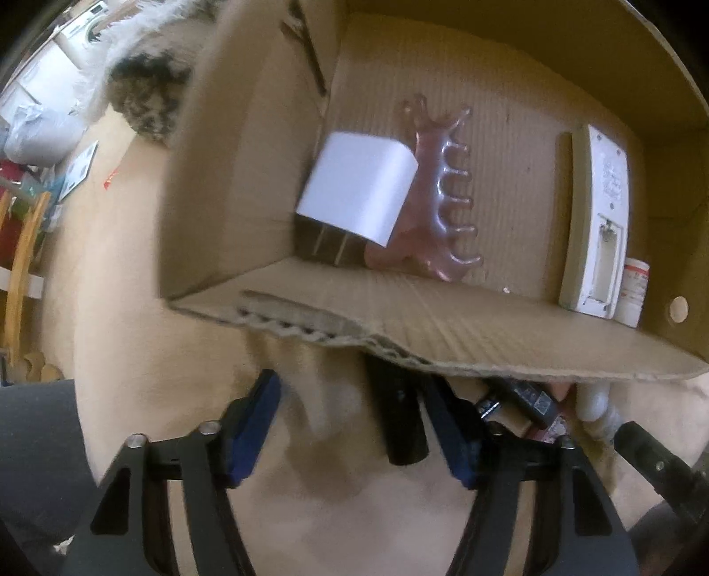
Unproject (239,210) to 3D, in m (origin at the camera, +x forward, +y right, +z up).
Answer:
(0.062, -0.028, 0.023)

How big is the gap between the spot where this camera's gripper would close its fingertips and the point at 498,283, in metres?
0.091

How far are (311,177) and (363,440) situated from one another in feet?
0.396

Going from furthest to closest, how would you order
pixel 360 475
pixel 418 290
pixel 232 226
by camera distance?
1. pixel 360 475
2. pixel 418 290
3. pixel 232 226

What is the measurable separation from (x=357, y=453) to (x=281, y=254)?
9.6cm

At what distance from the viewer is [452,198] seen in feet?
0.400

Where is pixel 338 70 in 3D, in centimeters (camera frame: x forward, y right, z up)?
(11.2, -0.7, 12.9)

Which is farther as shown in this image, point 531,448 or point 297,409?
point 297,409

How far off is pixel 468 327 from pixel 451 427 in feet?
0.120

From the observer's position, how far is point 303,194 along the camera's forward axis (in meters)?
0.110

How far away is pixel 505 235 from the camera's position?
5.03 inches

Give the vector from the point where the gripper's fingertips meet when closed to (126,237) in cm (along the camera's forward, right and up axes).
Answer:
(0.1, -14.9, 7.7)

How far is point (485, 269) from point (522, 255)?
0.084 ft

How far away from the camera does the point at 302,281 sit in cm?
7.4

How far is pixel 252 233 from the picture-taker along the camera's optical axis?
0.240 feet

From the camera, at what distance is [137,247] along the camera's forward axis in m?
0.130

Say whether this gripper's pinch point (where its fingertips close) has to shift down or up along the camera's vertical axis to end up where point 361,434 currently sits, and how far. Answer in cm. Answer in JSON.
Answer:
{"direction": "down", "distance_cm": 2.7}

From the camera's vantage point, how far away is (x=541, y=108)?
108 millimetres

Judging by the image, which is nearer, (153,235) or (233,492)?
(233,492)

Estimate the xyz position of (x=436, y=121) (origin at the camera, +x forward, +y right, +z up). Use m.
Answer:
(0.116, 0.045, 0.095)

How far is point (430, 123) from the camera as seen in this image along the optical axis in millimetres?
117

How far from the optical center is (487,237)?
12.8 cm

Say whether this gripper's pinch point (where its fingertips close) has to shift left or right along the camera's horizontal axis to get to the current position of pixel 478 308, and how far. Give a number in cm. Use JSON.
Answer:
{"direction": "right", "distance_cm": 4.1}

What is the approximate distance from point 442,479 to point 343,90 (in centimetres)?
21.2

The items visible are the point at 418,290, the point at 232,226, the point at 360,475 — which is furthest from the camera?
the point at 360,475

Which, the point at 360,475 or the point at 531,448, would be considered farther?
the point at 360,475

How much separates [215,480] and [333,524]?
92mm
